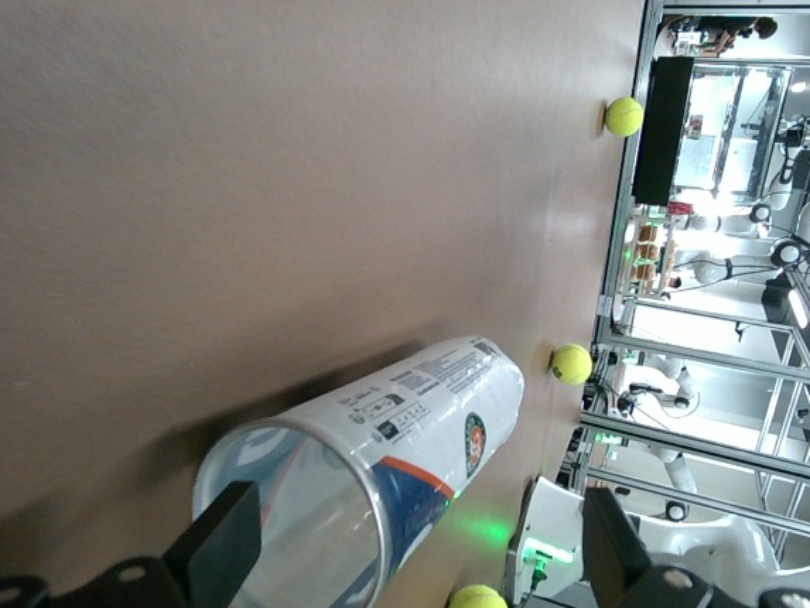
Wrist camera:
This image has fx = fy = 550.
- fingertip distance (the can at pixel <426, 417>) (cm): 6
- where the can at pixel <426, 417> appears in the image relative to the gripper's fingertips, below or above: above
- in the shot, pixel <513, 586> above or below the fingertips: below
